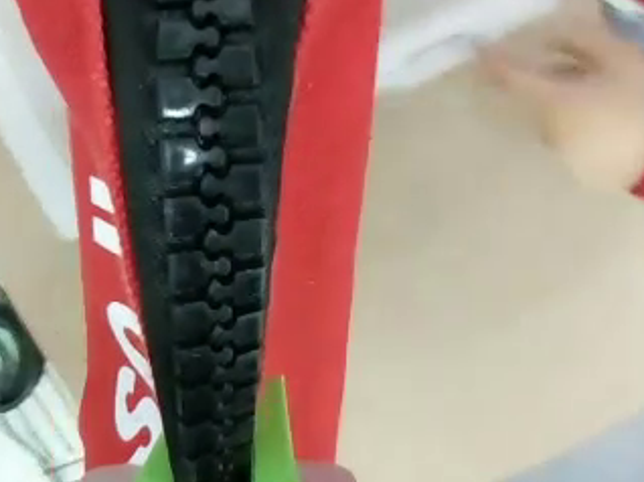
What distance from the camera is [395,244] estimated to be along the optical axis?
663 millimetres

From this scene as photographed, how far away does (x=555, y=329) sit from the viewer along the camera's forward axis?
0.73 meters

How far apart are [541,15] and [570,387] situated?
405 mm

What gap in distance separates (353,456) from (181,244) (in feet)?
2.26

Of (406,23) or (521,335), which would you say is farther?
(521,335)

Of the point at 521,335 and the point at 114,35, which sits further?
the point at 521,335

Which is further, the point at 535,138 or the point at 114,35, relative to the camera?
the point at 535,138

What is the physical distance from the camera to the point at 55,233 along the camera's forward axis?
603 millimetres

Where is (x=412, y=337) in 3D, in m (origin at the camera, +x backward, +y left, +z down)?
(-0.701, -0.088, 0.092)

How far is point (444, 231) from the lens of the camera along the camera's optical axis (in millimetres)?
668

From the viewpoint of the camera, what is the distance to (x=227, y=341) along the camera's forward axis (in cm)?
10.0

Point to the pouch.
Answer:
(329,106)

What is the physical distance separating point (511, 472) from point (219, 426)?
2.495 ft

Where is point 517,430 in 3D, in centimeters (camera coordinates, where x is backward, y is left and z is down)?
(-77.0, -21.6, 20.5)

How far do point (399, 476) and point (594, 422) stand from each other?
9.13 inches

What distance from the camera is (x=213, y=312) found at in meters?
0.10

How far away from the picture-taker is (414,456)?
757mm

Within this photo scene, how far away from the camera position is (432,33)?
572 mm
